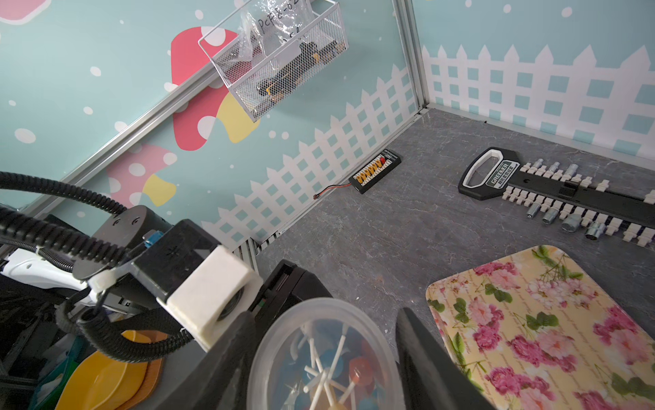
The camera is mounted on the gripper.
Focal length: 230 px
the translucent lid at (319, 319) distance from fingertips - 0.2 inches
